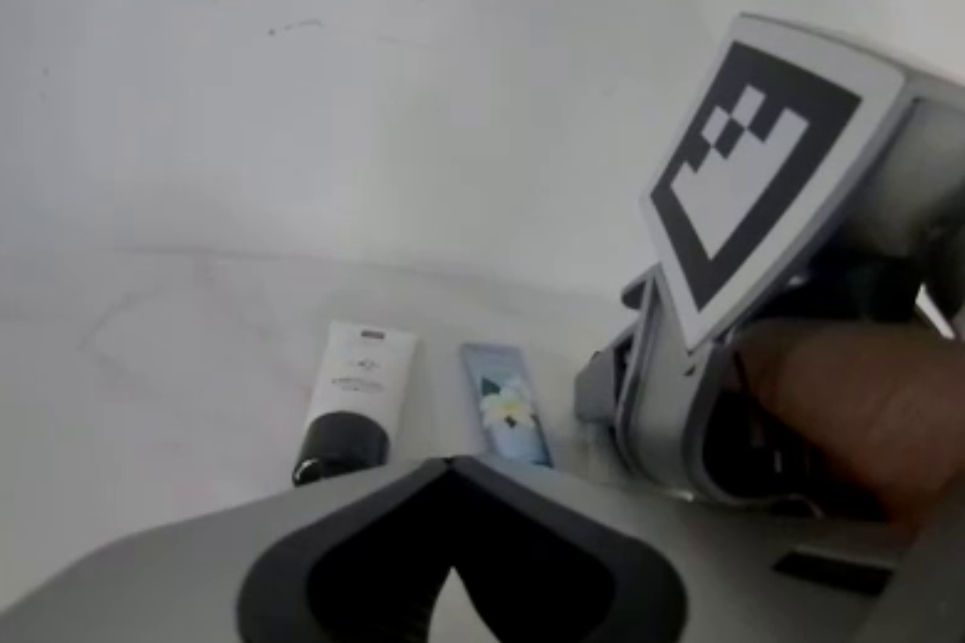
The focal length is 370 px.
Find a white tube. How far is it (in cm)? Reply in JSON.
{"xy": [357, 396], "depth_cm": 14.2}
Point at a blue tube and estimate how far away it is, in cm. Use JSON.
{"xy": [506, 401], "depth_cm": 16.9}
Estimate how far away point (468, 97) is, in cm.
25.5
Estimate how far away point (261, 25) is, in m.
0.237
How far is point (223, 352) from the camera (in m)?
0.184
